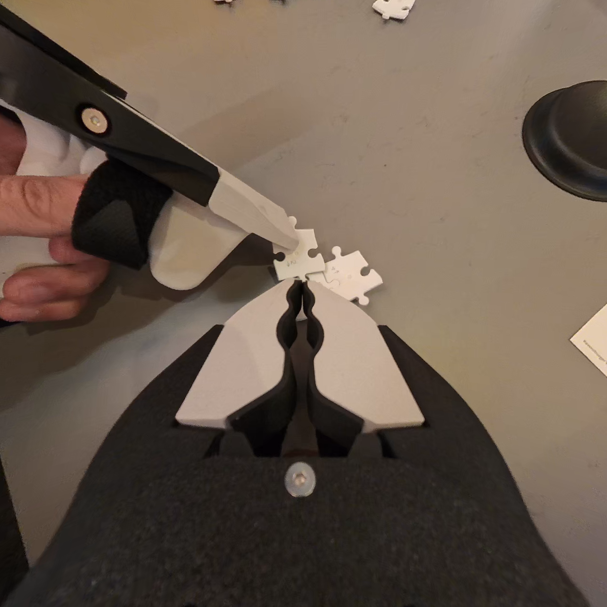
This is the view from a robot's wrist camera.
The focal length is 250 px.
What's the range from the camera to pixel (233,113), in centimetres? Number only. 18.5
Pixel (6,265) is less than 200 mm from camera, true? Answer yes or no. yes
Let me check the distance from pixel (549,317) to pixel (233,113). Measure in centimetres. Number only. 24.6
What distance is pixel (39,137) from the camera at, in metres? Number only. 0.094
